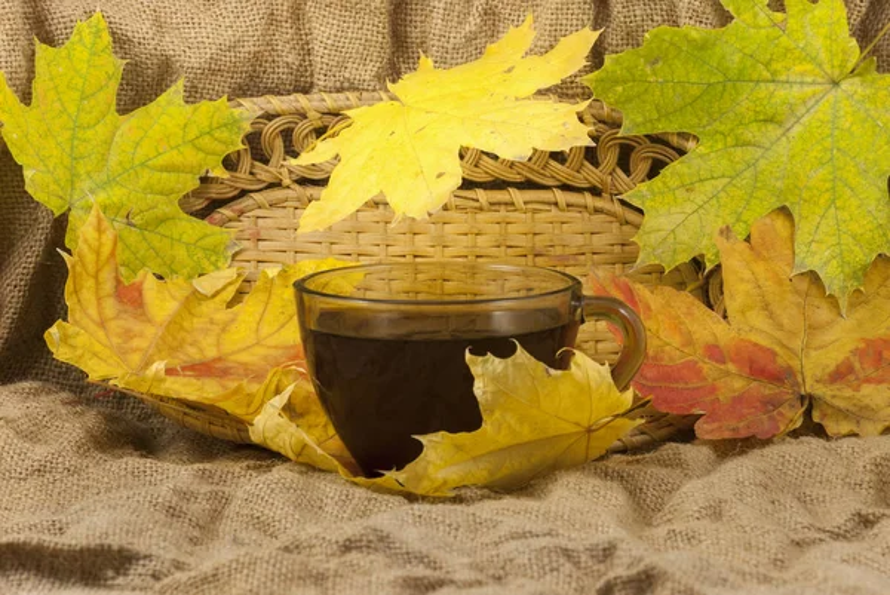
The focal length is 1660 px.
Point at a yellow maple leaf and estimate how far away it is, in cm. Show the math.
Position in the image: (485, 454)
Edges: (254, 439), (640, 422)
Size in pixels = √((640 - 254)² + (439 - 422)²) = 386 px
Physical size ≈ 13.3 cm
Depth = focal length · physical size / size in pixels = 1660 · 13.3 / 386 = 57.2 cm
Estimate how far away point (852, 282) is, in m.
0.634
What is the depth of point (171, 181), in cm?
66.5
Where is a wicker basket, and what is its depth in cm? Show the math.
Position in the image: (462, 232)
Edges: (186, 209), (697, 267)
Size in pixels = √((697 - 186)² + (267 - 209)²) = 514 px
Physical size ≈ 20.7 cm
Depth = focal length · physical size / size in pixels = 1660 · 20.7 / 514 = 66.9 cm
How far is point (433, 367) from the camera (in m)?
0.566
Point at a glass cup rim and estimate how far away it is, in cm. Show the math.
Position in the image: (433, 303)
Edges: (294, 285), (579, 282)
Size in pixels = √((579 - 294)² + (285 - 282)²) = 285 px
Physical size ≈ 10.1 cm
Depth = focal length · physical size / size in pixels = 1660 · 10.1 / 285 = 58.8 cm
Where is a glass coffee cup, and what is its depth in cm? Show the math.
Position in the image: (429, 344)
Edges: (310, 371), (628, 306)
Size in pixels = √((628 - 310)² + (371 - 306)²) = 325 px
Physical size ≈ 11.2 cm
Depth = focal length · physical size / size in pixels = 1660 · 11.2 / 325 = 57.2 cm
